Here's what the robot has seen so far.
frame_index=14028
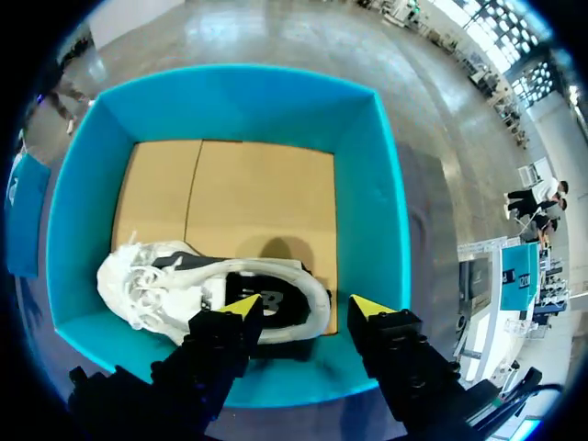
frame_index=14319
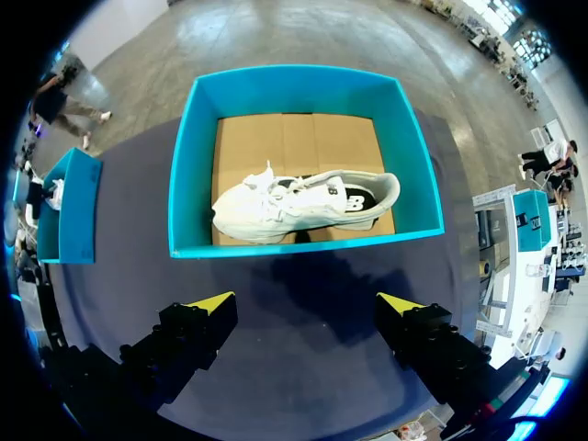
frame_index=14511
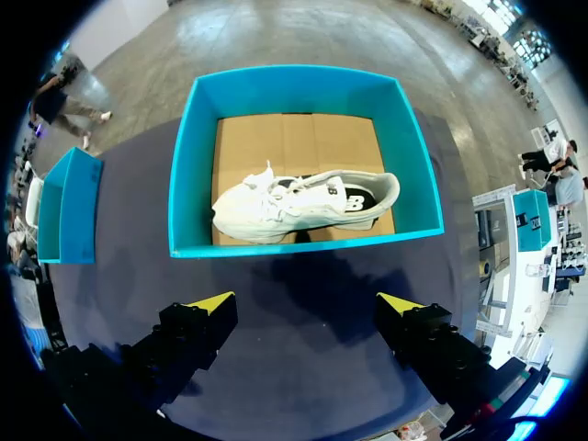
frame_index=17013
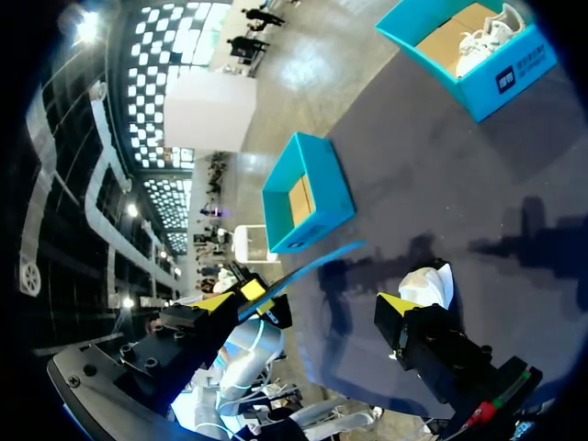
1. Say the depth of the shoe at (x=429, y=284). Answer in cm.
26.5 centimetres
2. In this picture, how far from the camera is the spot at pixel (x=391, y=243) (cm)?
43.9 centimetres
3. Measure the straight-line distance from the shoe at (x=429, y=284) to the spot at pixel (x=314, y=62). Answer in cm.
319.7 centimetres
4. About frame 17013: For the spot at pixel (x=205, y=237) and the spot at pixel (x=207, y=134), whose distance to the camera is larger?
The spot at pixel (x=205, y=237)
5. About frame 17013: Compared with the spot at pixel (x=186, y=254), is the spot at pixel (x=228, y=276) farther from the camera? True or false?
False
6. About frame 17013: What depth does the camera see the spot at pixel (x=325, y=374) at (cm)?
65.2 centimetres
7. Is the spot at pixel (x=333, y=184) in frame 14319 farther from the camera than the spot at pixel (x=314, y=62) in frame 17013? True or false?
False
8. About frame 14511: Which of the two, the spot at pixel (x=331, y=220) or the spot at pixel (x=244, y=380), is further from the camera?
The spot at pixel (x=244, y=380)
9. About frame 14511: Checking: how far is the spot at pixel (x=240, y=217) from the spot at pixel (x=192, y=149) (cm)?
13.5 centimetres
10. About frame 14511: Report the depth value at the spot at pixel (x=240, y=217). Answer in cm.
26.8 centimetres
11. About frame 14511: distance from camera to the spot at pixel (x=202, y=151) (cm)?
28.5 centimetres
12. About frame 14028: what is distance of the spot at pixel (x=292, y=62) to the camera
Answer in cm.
142.9 centimetres
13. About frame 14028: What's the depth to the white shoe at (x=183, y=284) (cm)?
12.9 centimetres
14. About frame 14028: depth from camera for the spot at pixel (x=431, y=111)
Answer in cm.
188.2 centimetres
